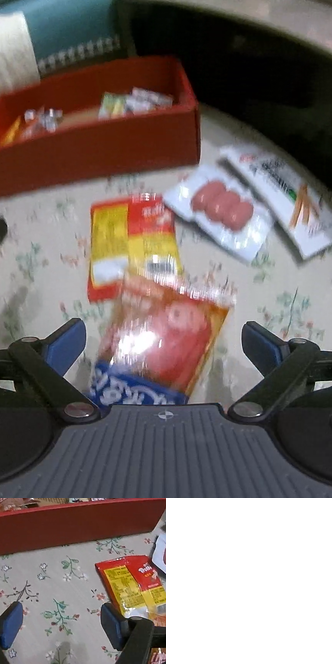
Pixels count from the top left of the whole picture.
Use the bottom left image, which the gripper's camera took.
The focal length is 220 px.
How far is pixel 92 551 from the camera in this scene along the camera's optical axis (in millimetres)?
280

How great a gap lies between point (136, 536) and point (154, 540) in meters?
0.029

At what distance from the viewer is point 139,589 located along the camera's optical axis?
0.829 feet

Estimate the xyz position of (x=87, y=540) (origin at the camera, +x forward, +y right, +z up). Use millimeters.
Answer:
(283, 6, 53)

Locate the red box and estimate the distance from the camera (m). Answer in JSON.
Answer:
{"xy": [54, 523], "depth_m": 0.231}

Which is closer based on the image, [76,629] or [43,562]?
[76,629]

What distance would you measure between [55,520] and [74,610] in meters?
0.102

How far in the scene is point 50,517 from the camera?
21.9 cm

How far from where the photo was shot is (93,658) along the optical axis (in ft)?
0.732

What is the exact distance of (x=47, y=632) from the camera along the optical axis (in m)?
0.226

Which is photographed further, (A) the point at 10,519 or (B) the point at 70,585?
(B) the point at 70,585

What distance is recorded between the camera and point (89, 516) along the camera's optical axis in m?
0.237

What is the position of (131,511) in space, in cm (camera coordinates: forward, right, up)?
(25.4, 6.1, 8.4)

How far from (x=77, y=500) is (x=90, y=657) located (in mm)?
208

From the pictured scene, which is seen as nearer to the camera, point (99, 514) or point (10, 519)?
point (10, 519)

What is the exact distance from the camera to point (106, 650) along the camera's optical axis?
229 millimetres

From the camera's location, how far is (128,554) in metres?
0.287
